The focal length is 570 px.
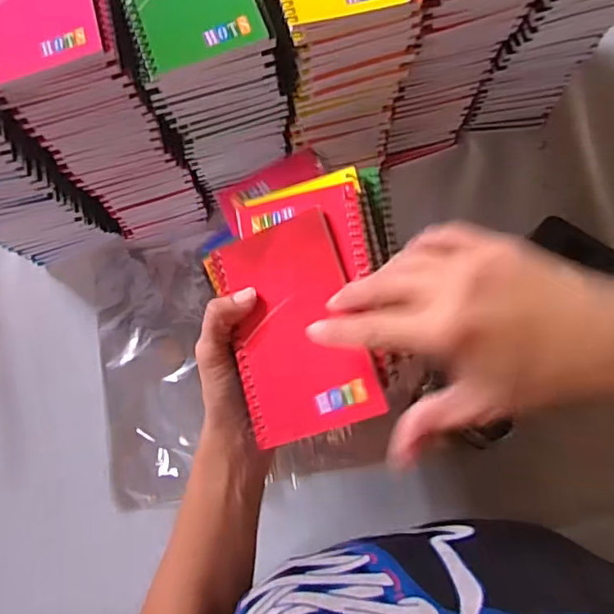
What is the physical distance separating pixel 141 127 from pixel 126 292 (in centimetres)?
21.3

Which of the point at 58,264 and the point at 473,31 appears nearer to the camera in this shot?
the point at 473,31

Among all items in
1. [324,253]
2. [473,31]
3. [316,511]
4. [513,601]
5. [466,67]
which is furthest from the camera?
[316,511]

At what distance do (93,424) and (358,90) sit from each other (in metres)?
0.400

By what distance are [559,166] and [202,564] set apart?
52.0 cm

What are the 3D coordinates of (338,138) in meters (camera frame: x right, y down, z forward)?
(0.029, -0.157, 0.514)

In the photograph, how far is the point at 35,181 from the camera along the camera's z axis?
440mm

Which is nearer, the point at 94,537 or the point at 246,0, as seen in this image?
the point at 246,0

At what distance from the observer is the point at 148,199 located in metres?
0.527

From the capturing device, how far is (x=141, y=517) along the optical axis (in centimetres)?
54.1

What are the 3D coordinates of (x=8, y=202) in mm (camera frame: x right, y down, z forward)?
(-251, -88, 456)

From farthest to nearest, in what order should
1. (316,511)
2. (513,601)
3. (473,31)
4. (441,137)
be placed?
(441,137) > (316,511) > (473,31) > (513,601)

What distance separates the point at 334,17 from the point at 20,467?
0.490 metres

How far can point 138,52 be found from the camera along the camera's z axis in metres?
0.350

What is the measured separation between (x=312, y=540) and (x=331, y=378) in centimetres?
25.9

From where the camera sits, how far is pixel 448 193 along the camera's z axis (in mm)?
606

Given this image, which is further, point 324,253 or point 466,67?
point 466,67

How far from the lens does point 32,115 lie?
1.261 feet

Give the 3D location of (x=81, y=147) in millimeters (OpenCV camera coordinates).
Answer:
(-181, -128, 437)

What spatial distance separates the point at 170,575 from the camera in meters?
0.377

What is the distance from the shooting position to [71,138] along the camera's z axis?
1.388 ft

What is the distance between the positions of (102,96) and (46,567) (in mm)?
426

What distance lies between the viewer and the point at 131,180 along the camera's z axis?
49.5 cm
